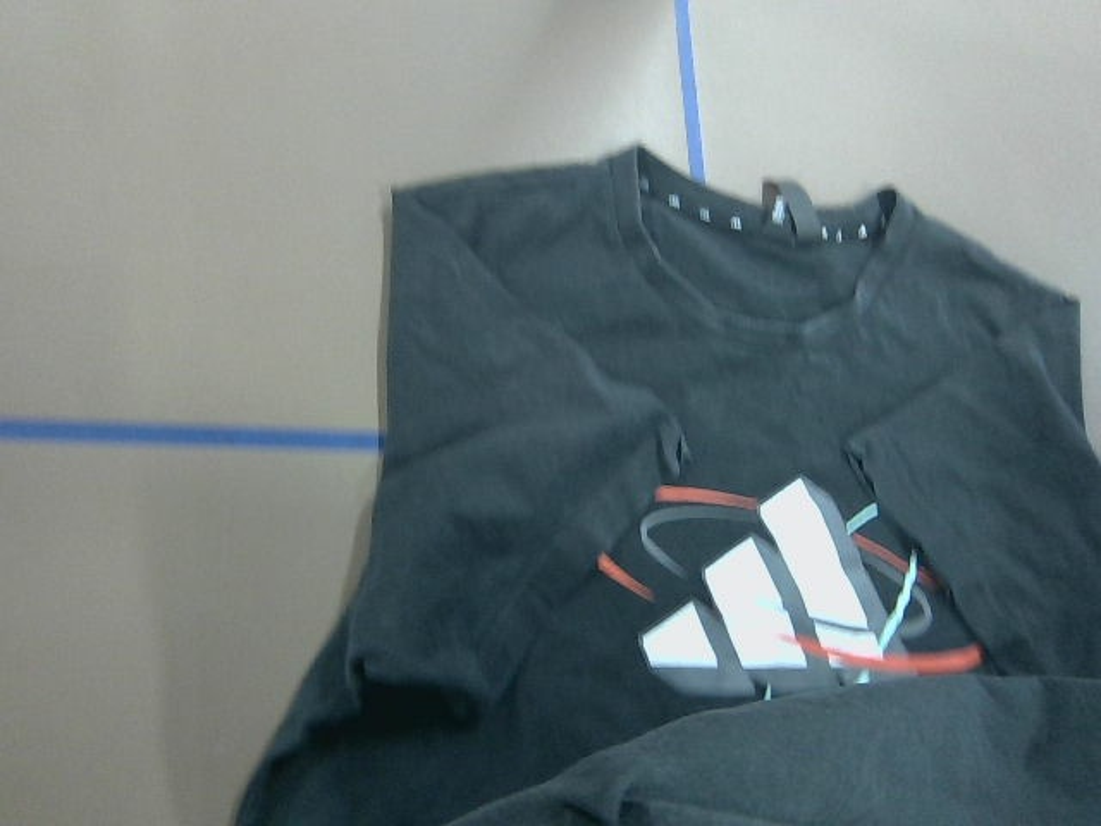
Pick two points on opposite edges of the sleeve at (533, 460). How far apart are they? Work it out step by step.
Physical size: about 15.5 cm
Endpoints: (386, 444), (677, 476)
Apparent size = sqrt((677 - 386)^2 + (476 - 444)^2) = 293 px
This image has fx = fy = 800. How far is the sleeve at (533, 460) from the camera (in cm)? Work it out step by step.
Distance = focal length * physical size / apparent size = 800 * 15.5 / 293 = 42.3 cm
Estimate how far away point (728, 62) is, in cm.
53.0
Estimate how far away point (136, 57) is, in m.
0.42
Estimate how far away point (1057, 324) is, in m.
0.54
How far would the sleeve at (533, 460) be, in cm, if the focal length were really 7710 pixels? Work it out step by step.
Distance = focal length * physical size / apparent size = 7710 * 15.5 / 293 = 407.9 cm
